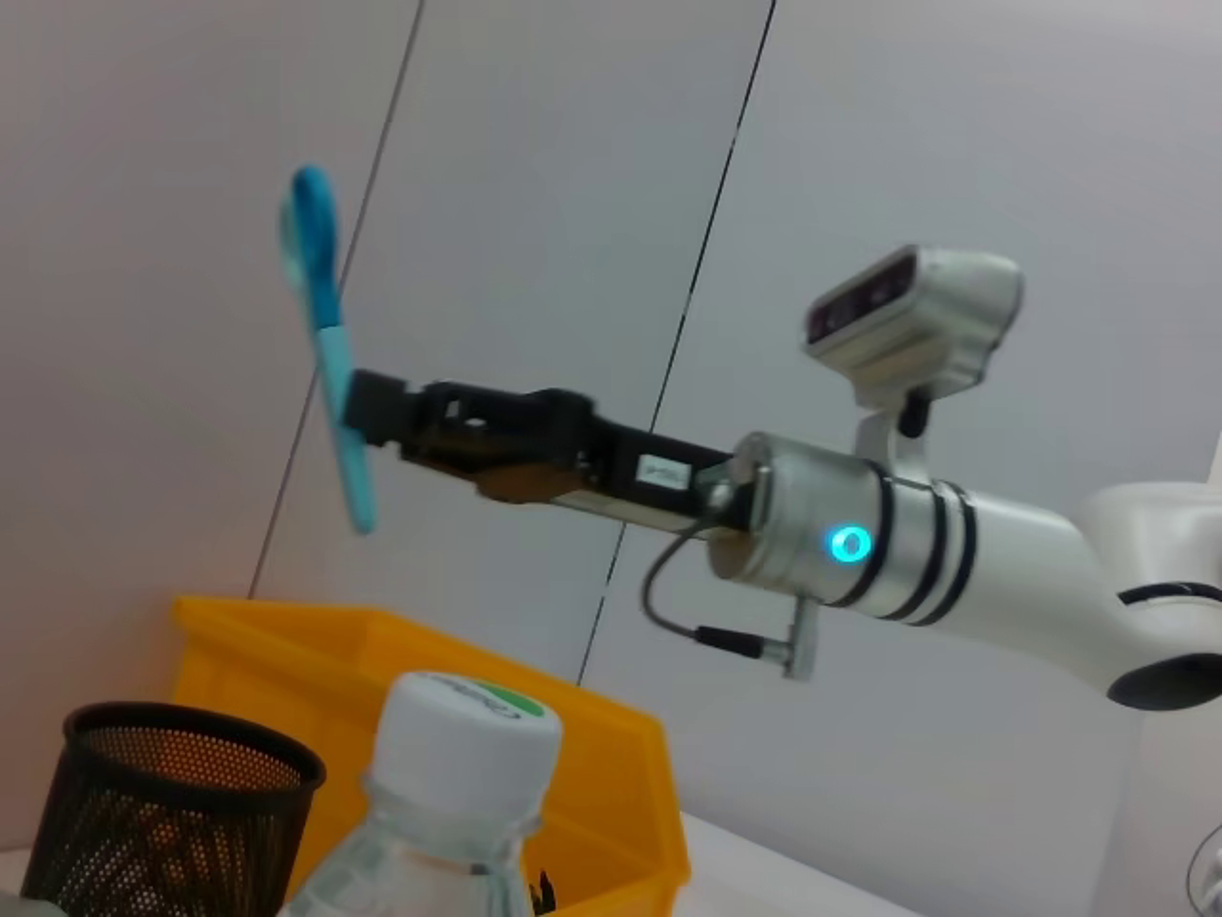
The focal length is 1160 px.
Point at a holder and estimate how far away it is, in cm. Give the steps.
Pixel: (182, 805)
Edge pixels: (50, 790), (296, 854)
Size in pixels = √((296 − 50)² + (854 − 790)²) = 254 px
Actual size ≈ 7.5 cm
Depth = focal length × actual size ÷ size in pixels = 1160 × 7.5 ÷ 254 = 34.3 cm
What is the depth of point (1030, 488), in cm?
84.8
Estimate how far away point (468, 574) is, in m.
0.77
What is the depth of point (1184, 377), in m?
0.82
